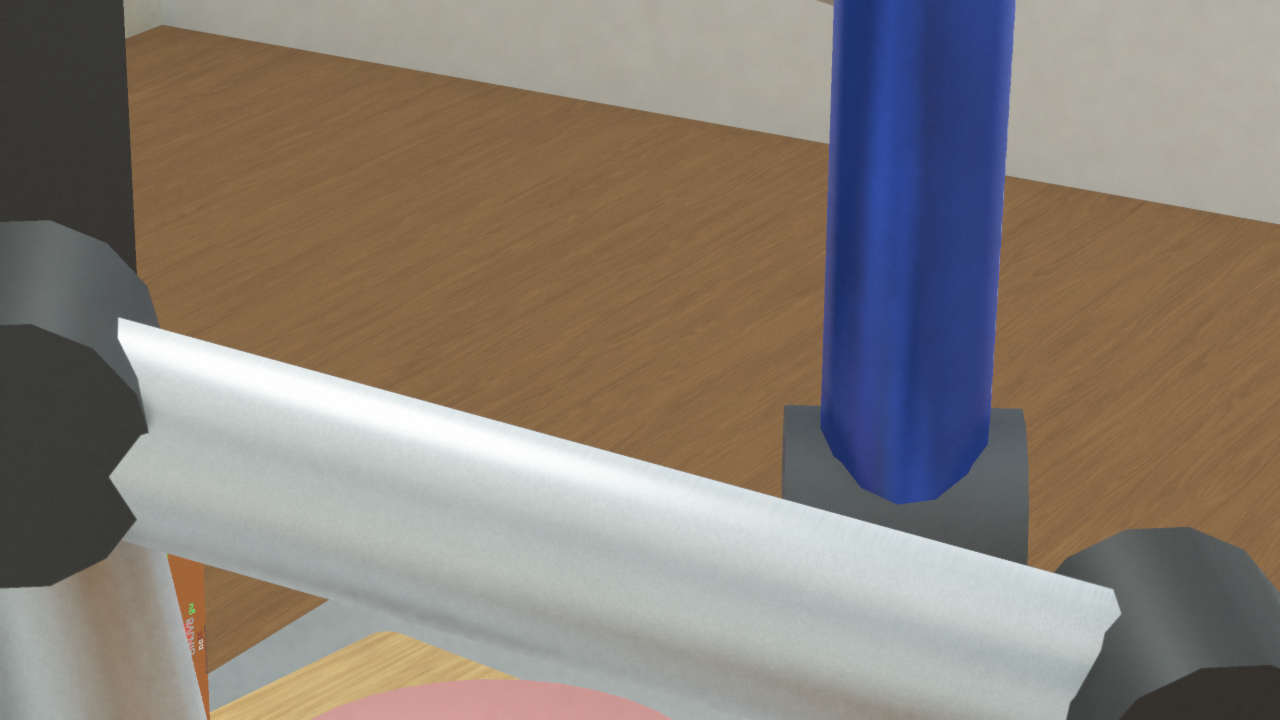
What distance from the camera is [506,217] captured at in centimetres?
449.6

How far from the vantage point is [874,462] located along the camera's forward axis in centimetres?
167.7

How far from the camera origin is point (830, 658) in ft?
3.482

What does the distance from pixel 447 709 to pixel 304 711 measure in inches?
3.07

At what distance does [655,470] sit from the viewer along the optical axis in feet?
3.598

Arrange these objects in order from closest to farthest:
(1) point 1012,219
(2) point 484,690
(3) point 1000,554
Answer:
(3) point 1000,554
(2) point 484,690
(1) point 1012,219

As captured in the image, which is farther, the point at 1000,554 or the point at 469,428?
the point at 1000,554

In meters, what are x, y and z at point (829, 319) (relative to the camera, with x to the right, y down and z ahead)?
(0.089, -0.019, 1.665)

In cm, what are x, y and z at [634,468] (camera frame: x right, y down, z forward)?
(-0.2, 3.4, 109.5)

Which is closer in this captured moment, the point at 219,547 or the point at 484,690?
the point at 219,547

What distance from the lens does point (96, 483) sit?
1.104 meters

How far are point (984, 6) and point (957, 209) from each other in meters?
0.100

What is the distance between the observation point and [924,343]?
64.48 inches

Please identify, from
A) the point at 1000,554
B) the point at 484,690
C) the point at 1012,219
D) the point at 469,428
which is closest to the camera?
the point at 469,428

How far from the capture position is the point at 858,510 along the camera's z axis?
1.684m

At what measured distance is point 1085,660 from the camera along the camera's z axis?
3.444ft

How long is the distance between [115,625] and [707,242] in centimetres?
328.5

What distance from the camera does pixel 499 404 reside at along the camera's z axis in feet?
12.803

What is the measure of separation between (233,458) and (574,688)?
72.8 centimetres

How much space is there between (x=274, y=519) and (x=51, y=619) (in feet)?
0.306

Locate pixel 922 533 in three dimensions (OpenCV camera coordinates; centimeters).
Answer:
(13.5, 8.3, 168.4)

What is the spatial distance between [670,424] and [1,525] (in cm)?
275.4
